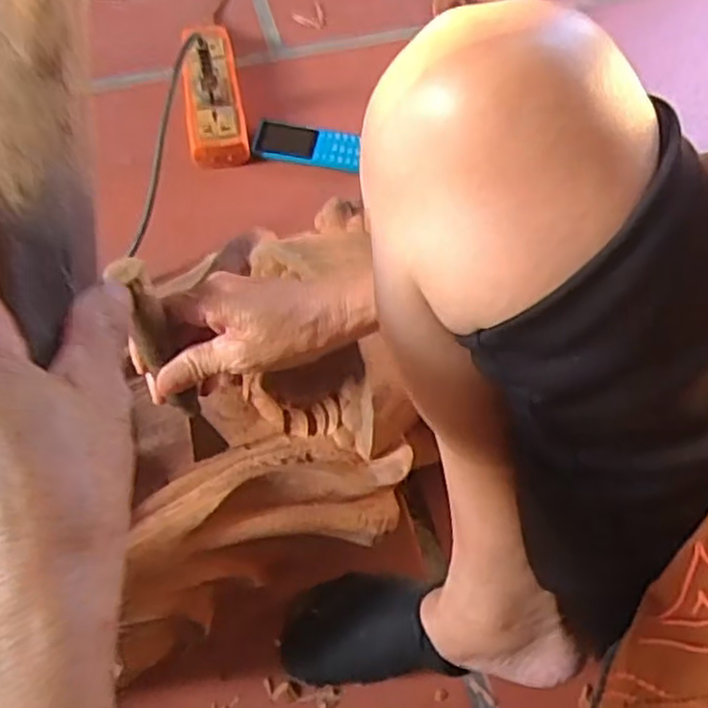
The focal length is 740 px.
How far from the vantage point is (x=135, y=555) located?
18.44 inches

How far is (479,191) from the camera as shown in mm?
272

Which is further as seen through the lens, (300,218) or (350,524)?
(300,218)

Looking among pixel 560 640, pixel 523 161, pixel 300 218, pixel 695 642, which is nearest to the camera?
pixel 523 161

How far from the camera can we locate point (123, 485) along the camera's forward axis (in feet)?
0.710

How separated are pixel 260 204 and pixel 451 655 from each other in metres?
0.509

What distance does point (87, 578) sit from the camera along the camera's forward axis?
0.643ft

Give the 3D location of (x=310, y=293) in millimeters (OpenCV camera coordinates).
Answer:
(-27, -37, 447)

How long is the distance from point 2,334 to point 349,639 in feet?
1.438

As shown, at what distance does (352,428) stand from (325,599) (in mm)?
161

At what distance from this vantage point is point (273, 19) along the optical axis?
3.136 ft

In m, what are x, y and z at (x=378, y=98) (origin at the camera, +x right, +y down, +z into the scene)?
(0.010, -0.102, 0.295)

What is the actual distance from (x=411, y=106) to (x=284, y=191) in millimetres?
549

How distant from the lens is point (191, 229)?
82.3 centimetres

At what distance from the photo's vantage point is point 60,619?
18.7 cm

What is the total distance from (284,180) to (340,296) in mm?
406

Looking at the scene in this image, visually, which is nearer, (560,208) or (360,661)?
(560,208)

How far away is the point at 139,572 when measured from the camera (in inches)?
18.72

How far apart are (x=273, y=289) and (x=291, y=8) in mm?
676

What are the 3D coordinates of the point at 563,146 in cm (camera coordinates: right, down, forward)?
(7.6, -7.5, 26.8)

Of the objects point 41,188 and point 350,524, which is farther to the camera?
point 350,524

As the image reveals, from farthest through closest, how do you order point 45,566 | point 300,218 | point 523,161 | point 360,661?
point 300,218
point 360,661
point 523,161
point 45,566

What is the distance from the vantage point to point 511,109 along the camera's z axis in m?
0.260
